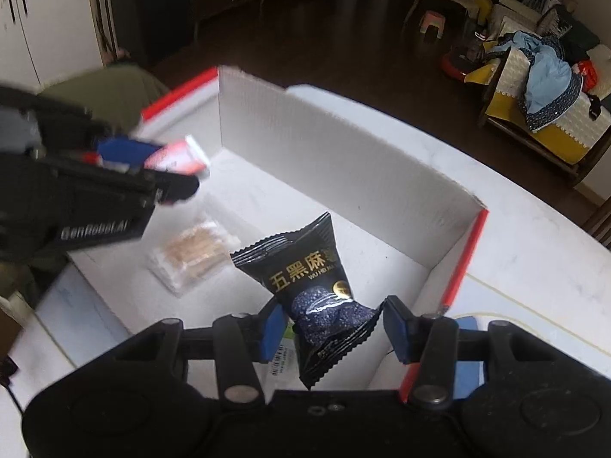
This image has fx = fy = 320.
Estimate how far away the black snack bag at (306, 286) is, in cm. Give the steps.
Actual size ≈ 5.8 cm
Edges: (279, 234), (343, 355)
Apparent size = √((343 - 279)² + (355 - 234)²) = 137 px
Depth = focal length · actual size / apparent size = 320 · 5.8 / 137 = 13.5 cm
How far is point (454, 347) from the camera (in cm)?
7.5
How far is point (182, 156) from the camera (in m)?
0.19
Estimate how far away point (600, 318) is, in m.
0.29
